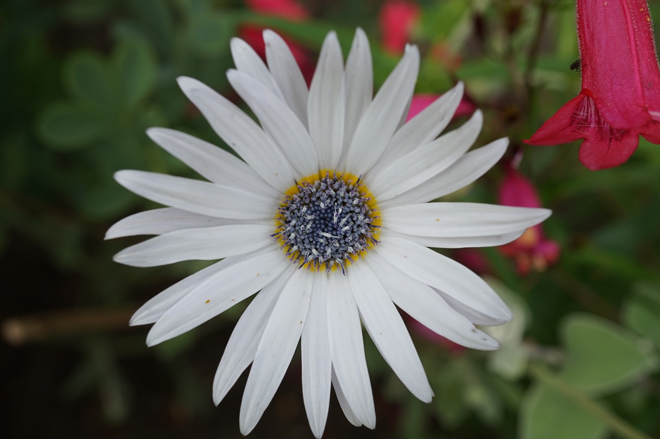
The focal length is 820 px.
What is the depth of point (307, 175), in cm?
14.9
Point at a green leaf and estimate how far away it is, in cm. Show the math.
Pixel: (68, 127)
Edge pixels: (37, 124), (103, 130)
Apparent size = √((103 - 37)² + (130 - 124)²) = 66 px
True size ≈ 1.6 cm
Depth = focal length × true size / apparent size = 820 × 1.6 / 66 = 19.9 cm
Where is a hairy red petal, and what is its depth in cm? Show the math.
Pixel: (559, 125)
Edge pixels: (530, 144), (586, 97)
Apparent size = √((586 - 530)² + (144 - 97)²) = 73 px
True size ≈ 1.1 cm
Depth = focal length × true size / apparent size = 820 × 1.1 / 73 = 12.4 cm
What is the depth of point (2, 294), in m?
0.26
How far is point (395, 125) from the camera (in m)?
0.13
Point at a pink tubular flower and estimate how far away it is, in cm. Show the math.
Pixel: (534, 235)
Edge pixels: (509, 164), (537, 269)
Apparent size = √((537 - 509)² + (269 - 164)²) = 109 px
True size ≈ 2.2 cm
Depth = focal length × true size / apparent size = 820 × 2.2 / 109 = 16.6 cm
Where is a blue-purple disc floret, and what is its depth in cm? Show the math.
Pixel: (327, 223)
Edge pixels: (276, 238), (369, 206)
Apparent size = √((369 - 276)² + (238 - 206)²) = 98 px
True size ≈ 1.8 cm
Depth = focal length × true size / apparent size = 820 × 1.8 / 98 = 15.1 cm
